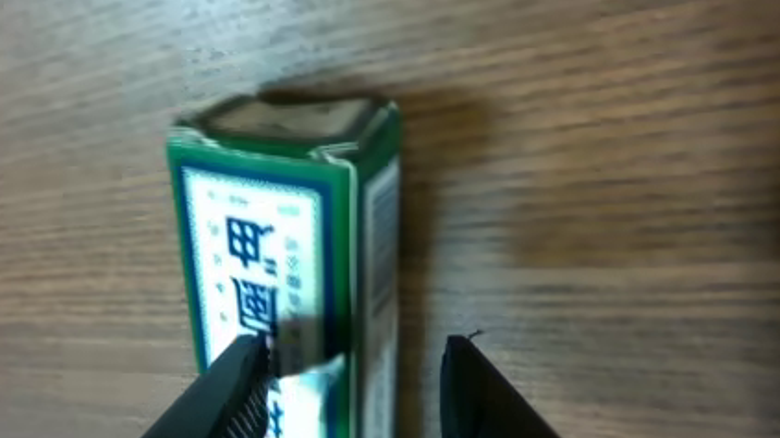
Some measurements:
The white printed label located at (254, 217) sits 2.8 centimeters from the gripper's fingertips.
The straight-line distance between the gripper tips and the box located at (281, 163) is 3.4 centimeters.
